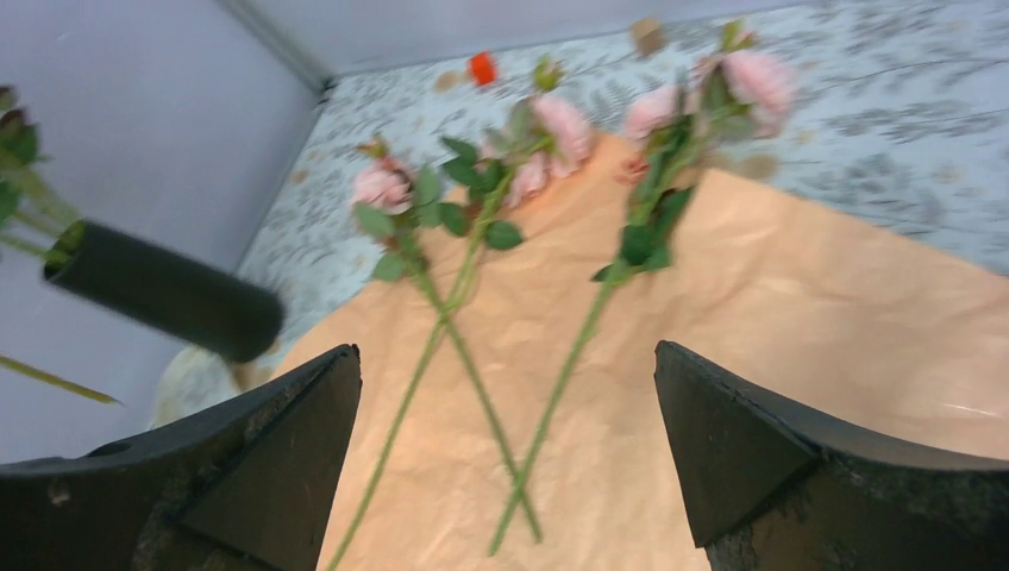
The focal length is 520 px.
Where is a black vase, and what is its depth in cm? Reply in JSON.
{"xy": [145, 282], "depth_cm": 50.1}
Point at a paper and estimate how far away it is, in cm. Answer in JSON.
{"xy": [832, 309], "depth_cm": 31.8}
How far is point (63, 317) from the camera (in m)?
0.65
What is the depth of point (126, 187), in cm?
67.6
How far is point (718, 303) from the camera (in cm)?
35.8
